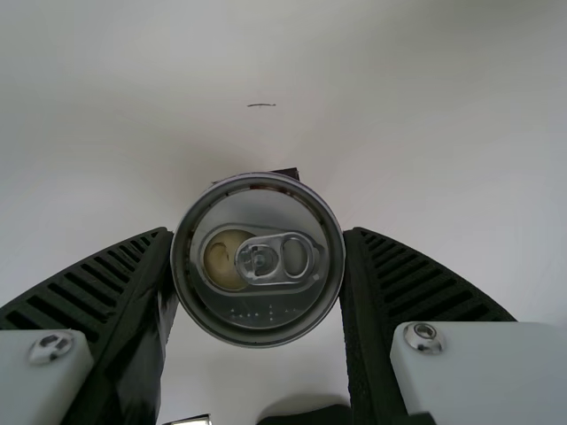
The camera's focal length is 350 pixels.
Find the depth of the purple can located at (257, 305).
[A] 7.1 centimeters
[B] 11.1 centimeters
B
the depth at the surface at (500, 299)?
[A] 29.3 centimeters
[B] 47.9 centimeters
A
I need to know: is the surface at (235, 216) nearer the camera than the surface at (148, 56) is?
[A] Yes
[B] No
A
